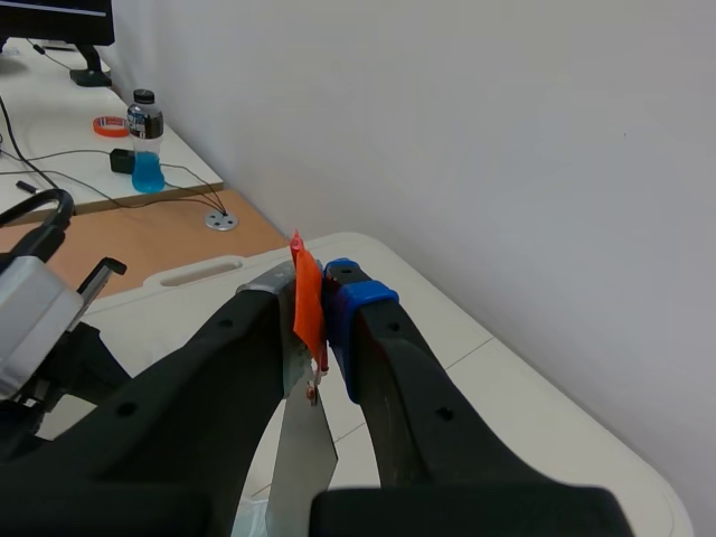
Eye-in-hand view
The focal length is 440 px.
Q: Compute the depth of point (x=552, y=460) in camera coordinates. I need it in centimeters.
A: about 45.8 centimeters
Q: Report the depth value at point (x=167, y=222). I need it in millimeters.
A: about 941 millimeters
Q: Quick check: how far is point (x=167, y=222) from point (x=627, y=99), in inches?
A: about 33.8 inches
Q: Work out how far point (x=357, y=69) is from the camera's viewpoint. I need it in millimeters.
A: about 711 millimeters
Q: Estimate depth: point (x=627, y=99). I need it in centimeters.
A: about 46.0 centimeters
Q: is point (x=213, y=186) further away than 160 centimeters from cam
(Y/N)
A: N
